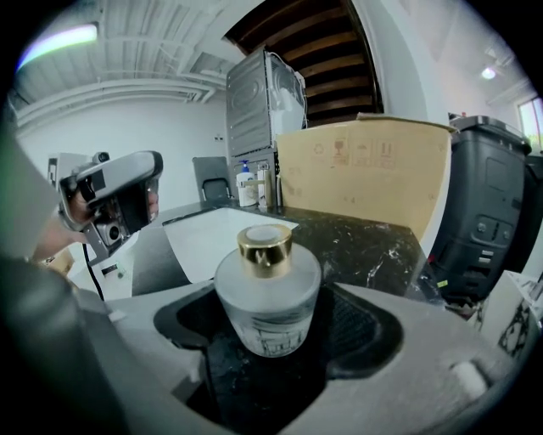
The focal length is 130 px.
In camera coordinates, the bottle at 267,293 has a depth of 5.3cm.
Taking depth into account, the point at 327,226 and the bottle at 267,293 are 29.9cm apart.
Seen from the camera, the point at 291,144 lies at a depth of 40.0cm.
Given the point at 176,124 and the point at 361,211, the farther one from the lens is the point at 176,124.
